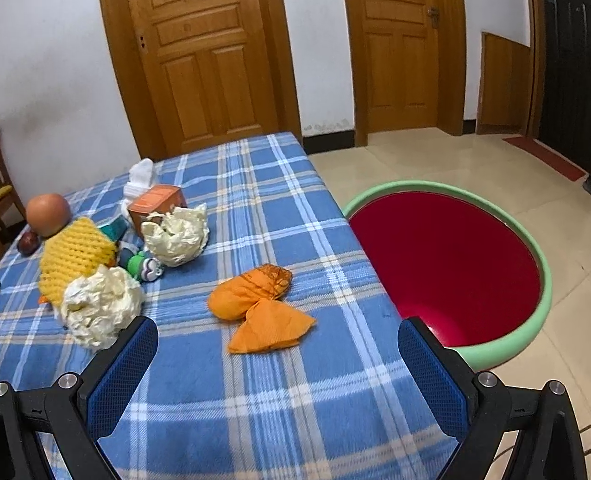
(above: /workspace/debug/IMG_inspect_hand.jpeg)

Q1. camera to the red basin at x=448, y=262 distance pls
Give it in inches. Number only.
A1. 14.6

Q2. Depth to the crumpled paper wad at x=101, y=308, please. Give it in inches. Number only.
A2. 6.4

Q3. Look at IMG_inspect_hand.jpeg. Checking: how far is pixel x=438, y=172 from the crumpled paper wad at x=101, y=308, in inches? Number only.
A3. 65.5

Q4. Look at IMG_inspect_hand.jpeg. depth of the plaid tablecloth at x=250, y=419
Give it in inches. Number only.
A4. 5.4

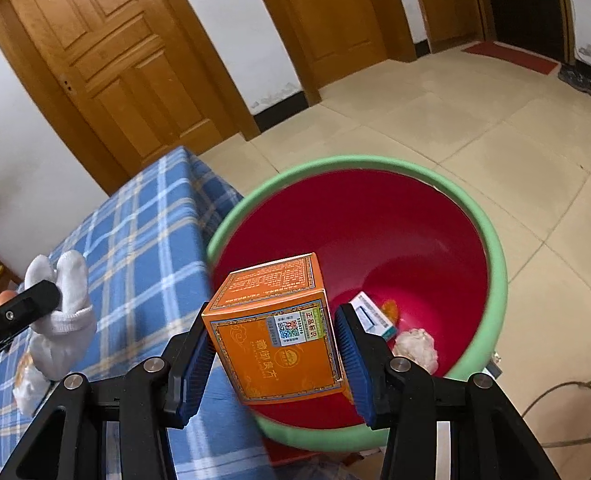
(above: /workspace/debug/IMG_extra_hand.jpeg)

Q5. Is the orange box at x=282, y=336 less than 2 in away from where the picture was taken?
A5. no

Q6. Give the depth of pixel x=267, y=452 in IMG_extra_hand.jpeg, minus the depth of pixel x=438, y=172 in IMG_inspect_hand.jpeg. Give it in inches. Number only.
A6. -52.5

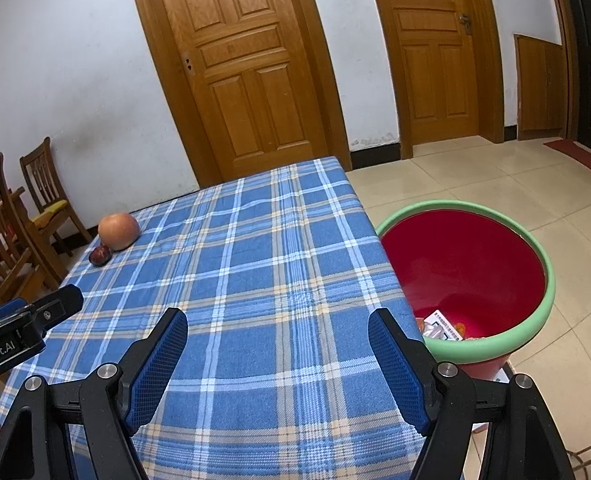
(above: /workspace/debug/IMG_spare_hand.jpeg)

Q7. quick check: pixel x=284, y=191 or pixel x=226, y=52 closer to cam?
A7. pixel x=284, y=191

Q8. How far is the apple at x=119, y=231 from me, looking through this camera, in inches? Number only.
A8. 16.6

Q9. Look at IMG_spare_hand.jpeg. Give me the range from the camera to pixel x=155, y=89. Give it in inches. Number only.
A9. 53.1

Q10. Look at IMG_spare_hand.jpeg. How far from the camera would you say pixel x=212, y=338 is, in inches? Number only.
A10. 10.1

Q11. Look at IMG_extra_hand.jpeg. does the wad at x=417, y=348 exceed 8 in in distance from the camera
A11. yes

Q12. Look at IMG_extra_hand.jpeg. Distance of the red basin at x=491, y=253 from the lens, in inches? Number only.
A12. 5.7

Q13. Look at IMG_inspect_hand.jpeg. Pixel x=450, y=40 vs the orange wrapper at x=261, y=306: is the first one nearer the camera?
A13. no

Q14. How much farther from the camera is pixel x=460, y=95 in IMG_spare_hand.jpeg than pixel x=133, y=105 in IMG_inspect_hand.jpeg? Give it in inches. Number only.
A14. 16.2

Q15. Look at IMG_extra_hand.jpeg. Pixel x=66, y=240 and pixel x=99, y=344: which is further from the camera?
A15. pixel x=66, y=240

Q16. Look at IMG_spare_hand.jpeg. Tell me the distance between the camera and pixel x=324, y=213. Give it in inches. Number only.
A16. 15.2

